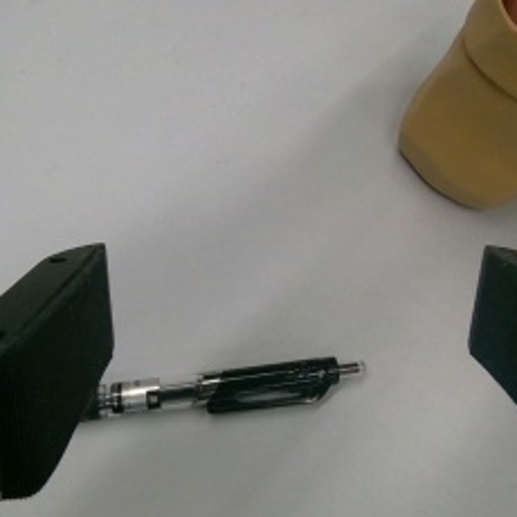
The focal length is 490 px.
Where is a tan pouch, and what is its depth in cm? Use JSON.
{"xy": [500, 115], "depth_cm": 18.6}
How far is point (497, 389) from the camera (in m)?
0.196
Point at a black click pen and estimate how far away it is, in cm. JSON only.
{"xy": [291, 383], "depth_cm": 17.9}
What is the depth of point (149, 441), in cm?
17.2
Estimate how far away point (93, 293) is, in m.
0.094
